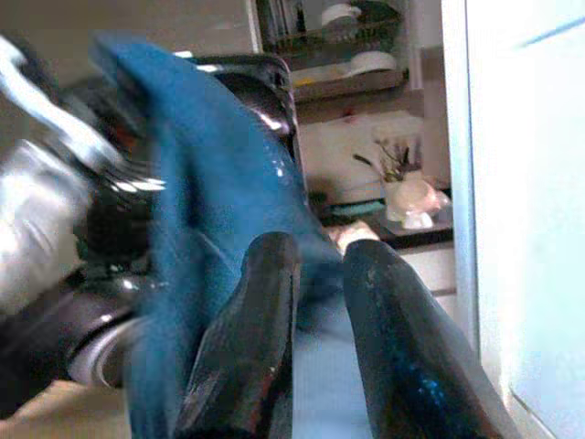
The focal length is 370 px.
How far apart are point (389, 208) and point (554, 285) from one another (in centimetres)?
86.6

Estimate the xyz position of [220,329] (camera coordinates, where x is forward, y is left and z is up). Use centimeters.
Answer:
(6.4, 1.2, -2.0)

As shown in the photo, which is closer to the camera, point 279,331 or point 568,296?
point 279,331

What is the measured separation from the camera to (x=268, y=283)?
0.236 feet

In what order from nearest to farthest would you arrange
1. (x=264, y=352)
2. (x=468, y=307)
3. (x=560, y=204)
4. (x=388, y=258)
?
1. (x=264, y=352)
2. (x=388, y=258)
3. (x=560, y=204)
4. (x=468, y=307)

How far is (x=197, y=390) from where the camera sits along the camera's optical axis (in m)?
0.057

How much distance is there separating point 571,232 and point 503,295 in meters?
0.087

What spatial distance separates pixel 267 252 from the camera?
82 millimetres

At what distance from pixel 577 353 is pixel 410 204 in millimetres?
818

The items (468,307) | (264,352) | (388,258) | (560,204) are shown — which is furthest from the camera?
(468,307)

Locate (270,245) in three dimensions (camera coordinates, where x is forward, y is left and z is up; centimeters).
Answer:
(8.6, 0.5, -0.7)

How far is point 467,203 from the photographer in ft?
0.990

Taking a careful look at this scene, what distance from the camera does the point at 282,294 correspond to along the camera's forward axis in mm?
70

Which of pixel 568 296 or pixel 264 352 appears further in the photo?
pixel 568 296

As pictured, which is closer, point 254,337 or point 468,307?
point 254,337

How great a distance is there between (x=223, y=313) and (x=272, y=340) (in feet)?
0.046

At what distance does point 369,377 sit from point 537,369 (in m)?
0.254

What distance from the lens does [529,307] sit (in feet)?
0.828

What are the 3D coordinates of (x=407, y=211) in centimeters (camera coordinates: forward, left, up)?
(101.0, -31.5, 1.2)

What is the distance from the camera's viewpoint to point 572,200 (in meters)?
0.206

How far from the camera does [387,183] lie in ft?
3.758

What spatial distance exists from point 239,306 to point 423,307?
0.113 feet

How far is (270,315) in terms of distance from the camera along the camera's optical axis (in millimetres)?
65
